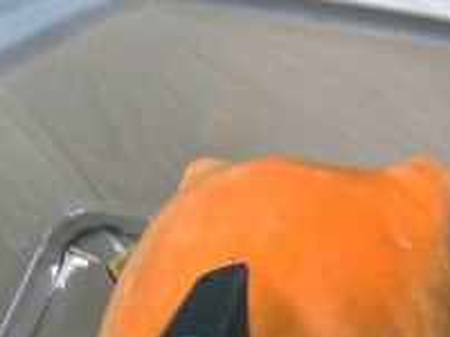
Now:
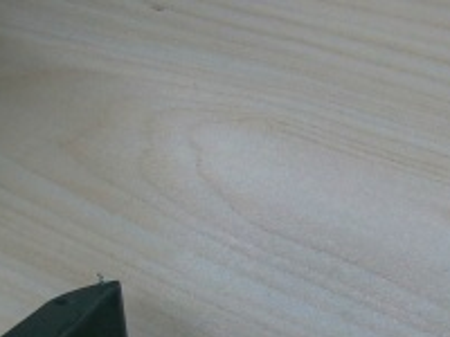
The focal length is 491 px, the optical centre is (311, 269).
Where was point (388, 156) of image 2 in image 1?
out of view
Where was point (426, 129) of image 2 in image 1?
out of view
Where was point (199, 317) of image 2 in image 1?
out of view
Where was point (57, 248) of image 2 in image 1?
out of view
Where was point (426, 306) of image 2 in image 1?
out of view
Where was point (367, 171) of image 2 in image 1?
out of view
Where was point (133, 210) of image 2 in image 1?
out of view
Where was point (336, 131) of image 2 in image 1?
out of view
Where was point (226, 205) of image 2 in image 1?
out of view
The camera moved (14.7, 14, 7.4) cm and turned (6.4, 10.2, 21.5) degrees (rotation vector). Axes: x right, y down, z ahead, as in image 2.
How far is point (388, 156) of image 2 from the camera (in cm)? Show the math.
Match in image 1: out of view, so can't triangulate
Depth: about 12.7 cm
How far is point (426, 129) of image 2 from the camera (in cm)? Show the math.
Match in image 1: out of view, so can't triangulate
Depth: about 13.0 cm
